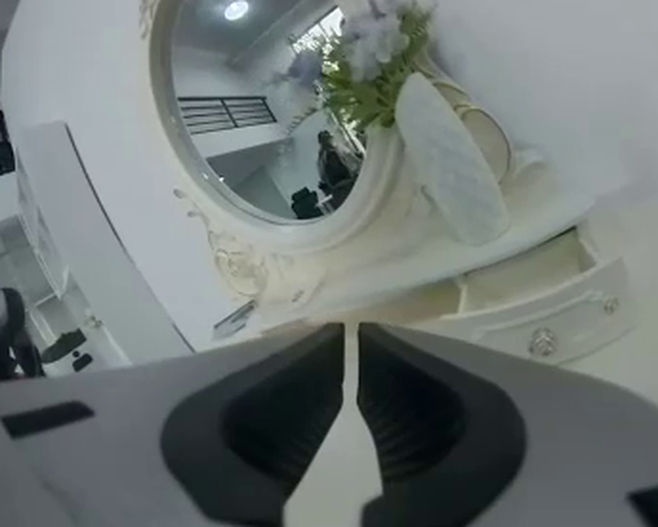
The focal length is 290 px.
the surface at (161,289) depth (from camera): 114.2 centimetres
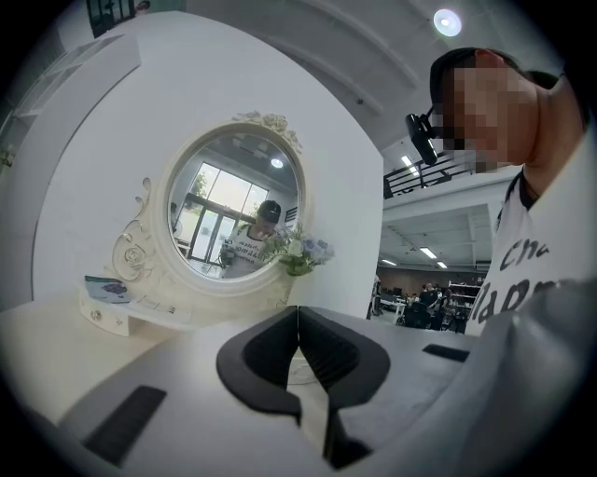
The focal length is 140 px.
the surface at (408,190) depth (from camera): 266.4 centimetres
